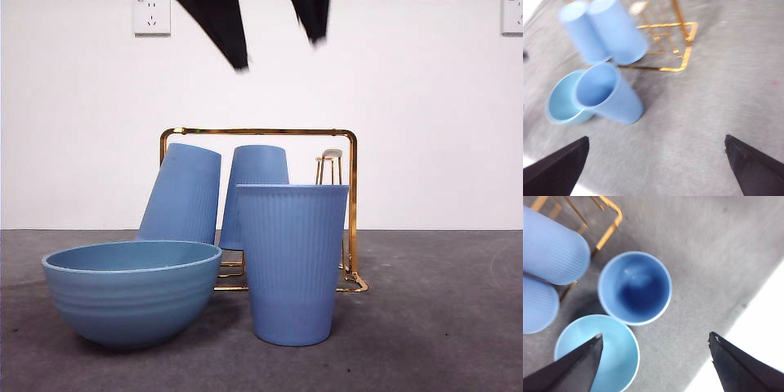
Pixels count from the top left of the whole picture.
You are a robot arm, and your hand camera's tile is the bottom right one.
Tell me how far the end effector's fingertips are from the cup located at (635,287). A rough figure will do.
20 cm away.
